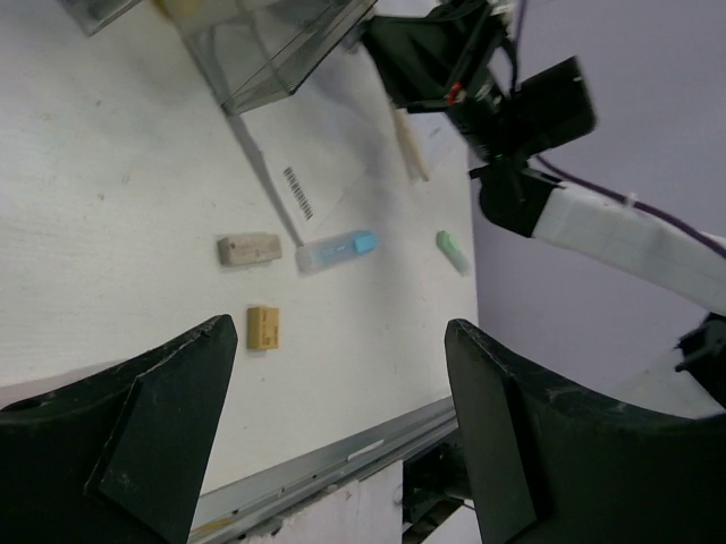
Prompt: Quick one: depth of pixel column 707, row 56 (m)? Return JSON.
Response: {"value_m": 0.695}

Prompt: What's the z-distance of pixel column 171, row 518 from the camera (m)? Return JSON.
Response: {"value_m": 0.102}

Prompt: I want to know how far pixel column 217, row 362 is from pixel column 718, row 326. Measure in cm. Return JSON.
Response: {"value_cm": 45.4}

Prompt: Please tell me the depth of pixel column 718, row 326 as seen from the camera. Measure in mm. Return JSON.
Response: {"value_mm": 397}

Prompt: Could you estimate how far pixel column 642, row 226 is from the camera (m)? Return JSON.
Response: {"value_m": 0.391}

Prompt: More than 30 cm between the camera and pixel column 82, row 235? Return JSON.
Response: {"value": false}

